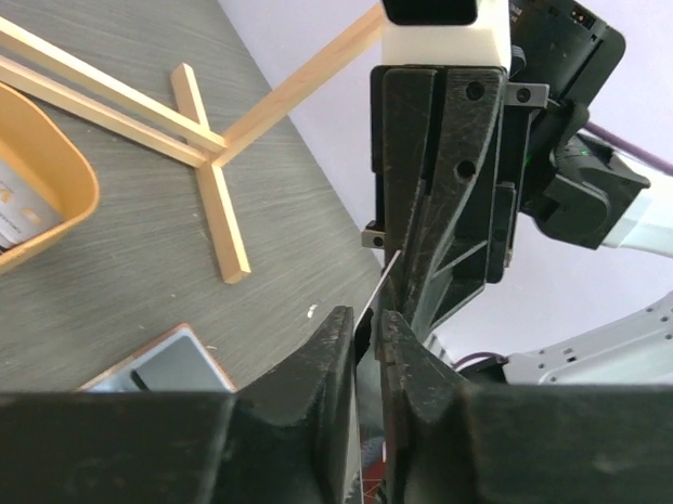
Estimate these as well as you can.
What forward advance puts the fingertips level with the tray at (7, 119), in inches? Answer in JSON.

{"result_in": 6.7}

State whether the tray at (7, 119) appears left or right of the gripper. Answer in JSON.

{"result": "left"}

